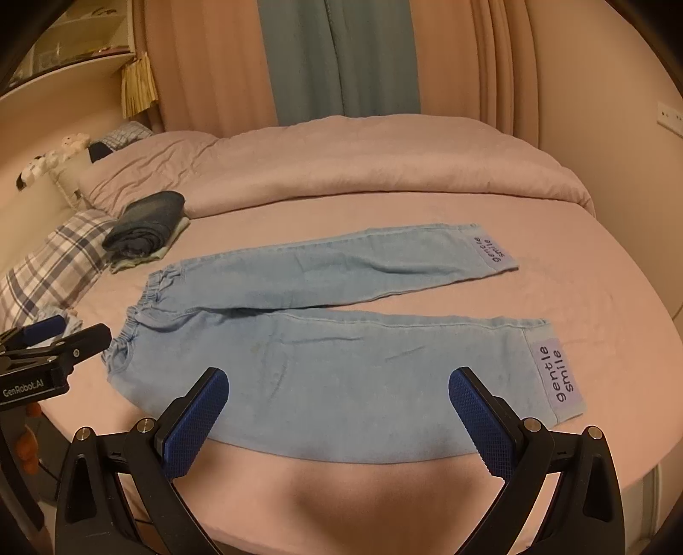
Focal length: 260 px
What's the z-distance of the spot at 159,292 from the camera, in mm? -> 413 mm
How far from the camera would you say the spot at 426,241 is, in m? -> 0.404 m
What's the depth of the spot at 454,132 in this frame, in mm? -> 730 mm
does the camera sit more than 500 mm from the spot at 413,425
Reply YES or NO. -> NO
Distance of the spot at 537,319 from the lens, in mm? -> 263 mm
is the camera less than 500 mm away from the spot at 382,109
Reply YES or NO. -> NO
